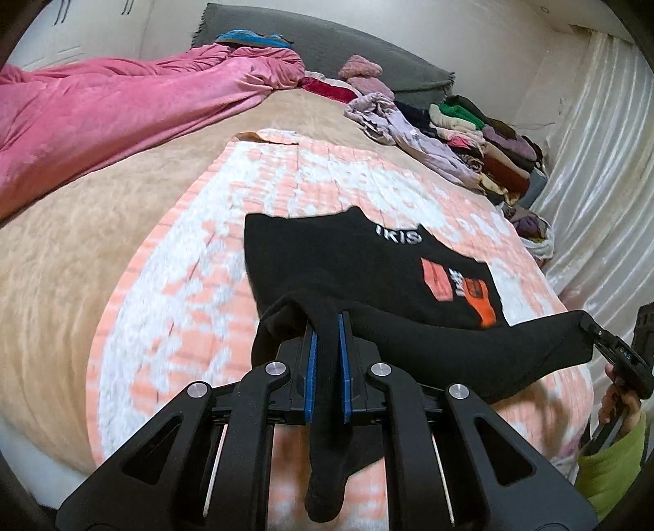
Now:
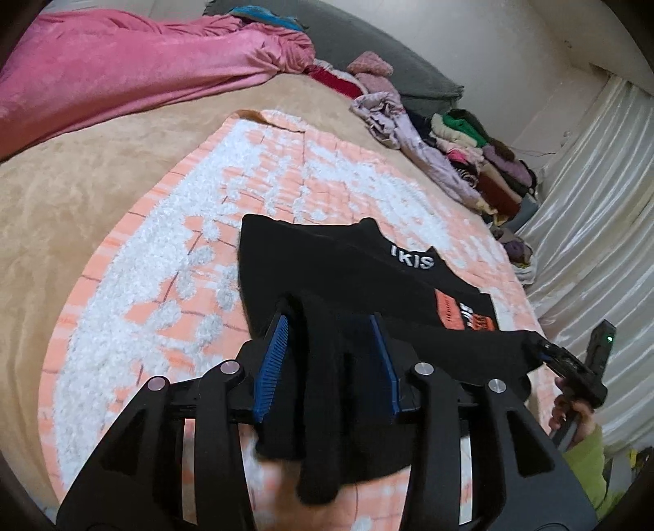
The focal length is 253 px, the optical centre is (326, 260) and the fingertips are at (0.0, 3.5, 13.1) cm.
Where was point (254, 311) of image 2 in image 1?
[257, 282]
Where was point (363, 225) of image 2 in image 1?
[349, 213]
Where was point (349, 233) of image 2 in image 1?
[336, 220]
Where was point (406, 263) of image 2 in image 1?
[391, 240]
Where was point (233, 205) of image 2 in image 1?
[238, 210]
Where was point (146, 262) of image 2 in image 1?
[175, 255]
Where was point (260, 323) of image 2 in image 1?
[263, 292]
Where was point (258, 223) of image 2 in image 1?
[256, 220]
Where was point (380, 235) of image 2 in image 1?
[365, 218]
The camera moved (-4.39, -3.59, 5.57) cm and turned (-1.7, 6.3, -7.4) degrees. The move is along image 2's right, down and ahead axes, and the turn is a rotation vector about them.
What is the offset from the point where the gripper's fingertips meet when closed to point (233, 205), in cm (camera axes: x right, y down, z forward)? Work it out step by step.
Same point in image 1: (238, 210)
Lens distortion: small
Corrected for the turn = (238, 210) rotated by (1.7, -6.3, 7.4) degrees = (213, 186)
Parallax in x = 213 − 233 = -20 px
Pixels from centre = 213 − 326 = -113 px
Depth = (focal length × move right − pixels from centre × move ahead) / parallax = (253 × (-4.39) − (-113) × 5.57) / (-20) = (-1110.67 − (-629.41)) / (-20) = -481.26 / (-20) = 24.1 cm
Right of the camera ≈ -9.6 cm
Down from the camera ≈ -5.6 cm
Offset = (right, down, depth) − fingertips = (-9.6, -5.6, 24.1) − (0.0, 3.5, 13.1) = (-9.6, -9.1, 11.0) cm
Would the fingertips close on that exact spot? no
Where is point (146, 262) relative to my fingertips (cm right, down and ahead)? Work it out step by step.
Same point in image 1: (175, 255)
Lens distortion: too large to triangulate
Estimated depth ≈ 15.8 cm
Right of the camera ≈ -13.9 cm
Down from the camera ≈ 0.1 cm
Offset = (right, down, depth) − fingertips = (-13.9, 0.1, 15.8) − (0.0, 3.5, 13.1) = (-13.9, -3.4, 2.7) cm
Would the fingertips close on that exact spot? no
